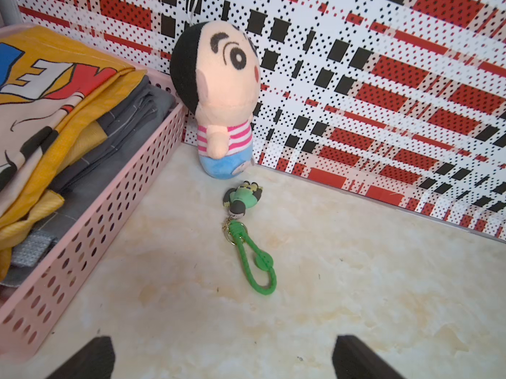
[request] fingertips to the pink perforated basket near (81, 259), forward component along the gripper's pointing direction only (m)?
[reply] 0.107
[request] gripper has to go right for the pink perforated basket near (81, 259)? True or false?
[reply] false
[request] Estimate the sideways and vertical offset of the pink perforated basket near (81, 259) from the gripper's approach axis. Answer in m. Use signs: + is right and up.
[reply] -0.121, -0.042
